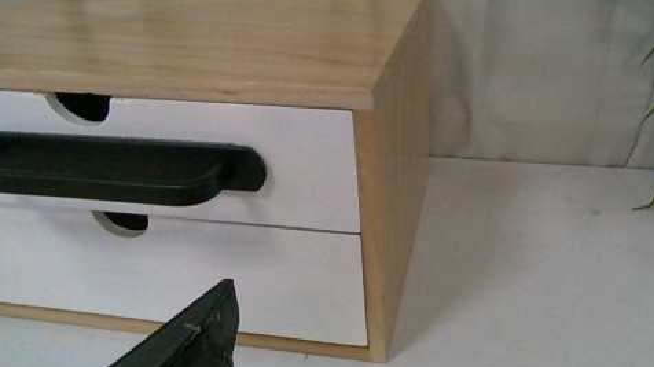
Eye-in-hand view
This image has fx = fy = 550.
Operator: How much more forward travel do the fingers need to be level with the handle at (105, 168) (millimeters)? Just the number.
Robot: 191
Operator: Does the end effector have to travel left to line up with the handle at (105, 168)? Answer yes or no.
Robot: yes
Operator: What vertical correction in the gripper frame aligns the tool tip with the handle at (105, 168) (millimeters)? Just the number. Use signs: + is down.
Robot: 84
